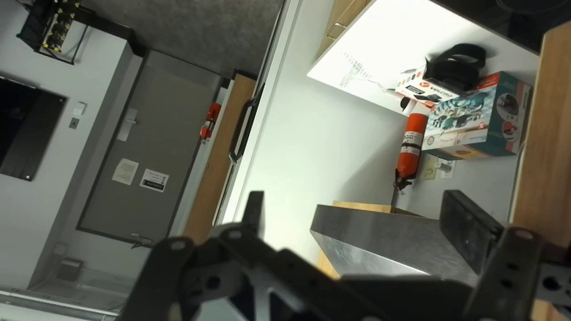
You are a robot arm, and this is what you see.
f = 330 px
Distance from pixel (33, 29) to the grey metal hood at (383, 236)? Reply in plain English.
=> I'd say 4.27m.
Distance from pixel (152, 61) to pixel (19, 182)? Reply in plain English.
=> I'd say 2.06m.
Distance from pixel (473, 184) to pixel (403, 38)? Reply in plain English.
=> I'd say 0.59m.
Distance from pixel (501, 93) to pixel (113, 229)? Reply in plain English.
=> I'd say 4.17m.
